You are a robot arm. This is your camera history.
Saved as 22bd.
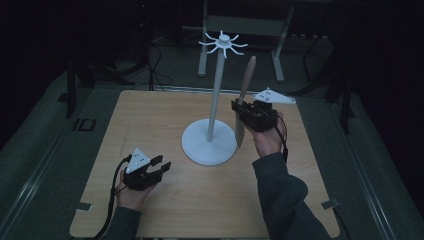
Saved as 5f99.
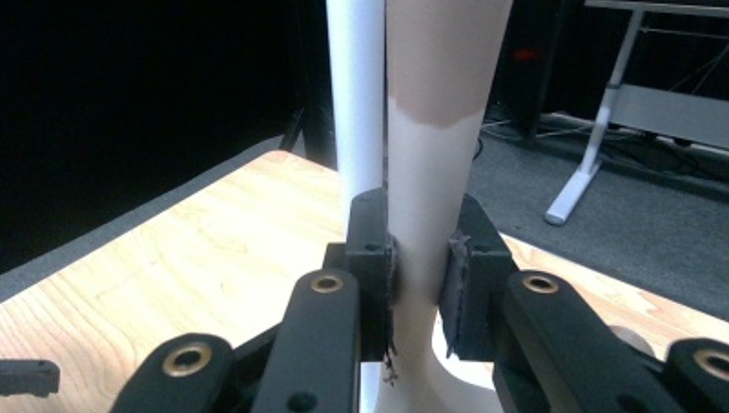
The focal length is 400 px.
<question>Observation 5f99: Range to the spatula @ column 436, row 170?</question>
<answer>68 millimetres</answer>
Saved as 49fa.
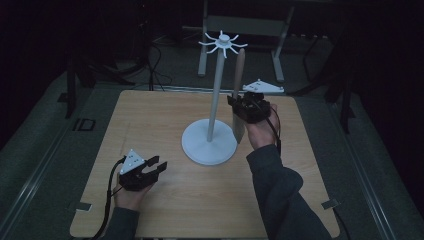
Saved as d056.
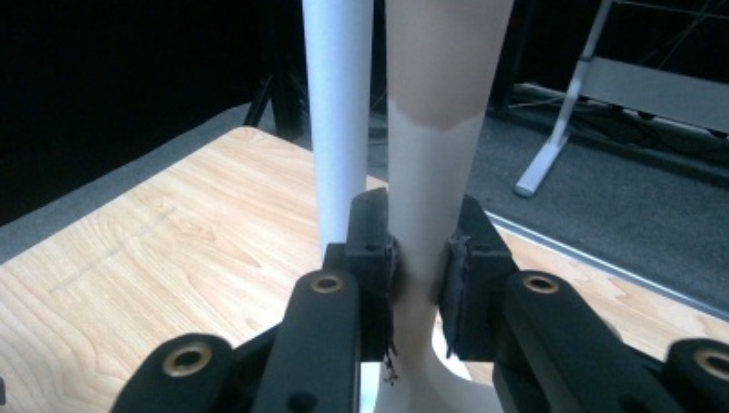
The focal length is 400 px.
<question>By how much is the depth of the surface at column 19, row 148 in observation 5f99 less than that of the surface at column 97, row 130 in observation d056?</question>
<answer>278 millimetres</answer>
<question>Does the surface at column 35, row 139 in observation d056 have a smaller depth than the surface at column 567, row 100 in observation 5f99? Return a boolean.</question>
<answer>True</answer>
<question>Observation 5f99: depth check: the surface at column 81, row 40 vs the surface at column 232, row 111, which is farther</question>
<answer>The surface at column 232, row 111</answer>
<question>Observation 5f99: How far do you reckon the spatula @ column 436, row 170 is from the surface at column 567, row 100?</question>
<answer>2236 millimetres</answer>
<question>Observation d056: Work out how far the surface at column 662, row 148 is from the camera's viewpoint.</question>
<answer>1707 millimetres</answer>
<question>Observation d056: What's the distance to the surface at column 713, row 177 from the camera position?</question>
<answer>1560 millimetres</answer>
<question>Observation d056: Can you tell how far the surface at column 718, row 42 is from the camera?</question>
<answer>1399 millimetres</answer>
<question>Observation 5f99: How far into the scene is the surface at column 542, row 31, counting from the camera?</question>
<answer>1604 millimetres</answer>
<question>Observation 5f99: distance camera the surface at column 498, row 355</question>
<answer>76 millimetres</answer>
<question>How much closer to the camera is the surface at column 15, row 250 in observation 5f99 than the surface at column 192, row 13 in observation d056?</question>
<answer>198 millimetres</answer>
